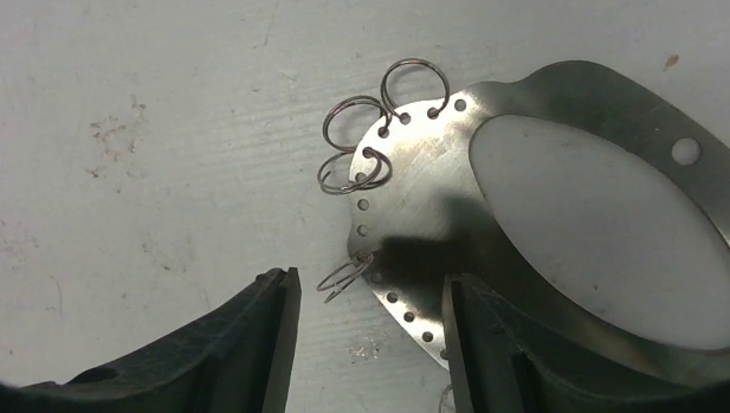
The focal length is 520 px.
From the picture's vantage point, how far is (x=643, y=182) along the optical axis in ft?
0.558

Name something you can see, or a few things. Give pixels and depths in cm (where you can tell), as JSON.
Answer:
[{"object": "keyring", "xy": [417, 86]}, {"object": "table", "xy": [60, 75], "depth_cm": 20.6}, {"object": "small split ring", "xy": [347, 273]}]

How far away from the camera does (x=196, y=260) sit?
0.206 metres

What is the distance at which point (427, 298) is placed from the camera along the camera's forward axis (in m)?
0.189

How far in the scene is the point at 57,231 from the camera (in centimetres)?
21.6

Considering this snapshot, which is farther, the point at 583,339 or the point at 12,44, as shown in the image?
the point at 12,44

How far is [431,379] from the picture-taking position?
19.4 cm

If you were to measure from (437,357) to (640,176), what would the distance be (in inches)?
3.80

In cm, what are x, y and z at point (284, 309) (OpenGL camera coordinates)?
(-2.1, -2.7, -13.2)

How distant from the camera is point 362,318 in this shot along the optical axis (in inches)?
7.71

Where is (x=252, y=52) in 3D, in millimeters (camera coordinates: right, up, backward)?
(-41, 56, -190)

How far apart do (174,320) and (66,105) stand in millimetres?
96

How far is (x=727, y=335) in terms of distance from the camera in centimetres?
17.1

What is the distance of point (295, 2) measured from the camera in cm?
18.5

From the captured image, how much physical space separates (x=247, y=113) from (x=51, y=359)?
0.142 meters

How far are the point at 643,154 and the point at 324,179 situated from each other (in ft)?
0.362

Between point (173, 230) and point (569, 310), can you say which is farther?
point (173, 230)
